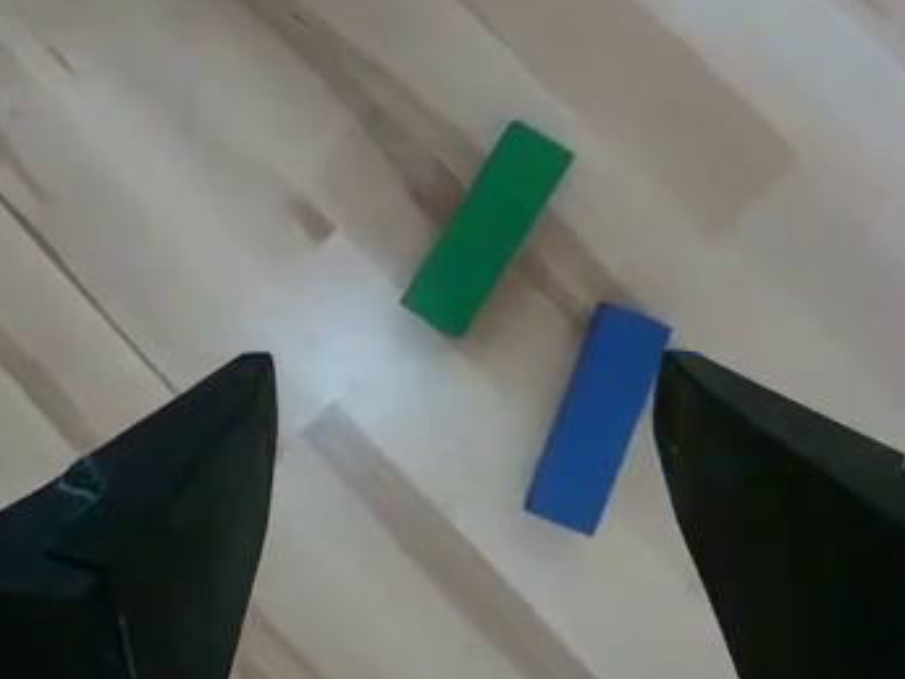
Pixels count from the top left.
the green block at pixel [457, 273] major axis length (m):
0.07
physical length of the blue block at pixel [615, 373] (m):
0.07
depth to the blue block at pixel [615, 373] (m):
0.28
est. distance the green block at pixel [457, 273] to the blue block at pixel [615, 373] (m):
0.06
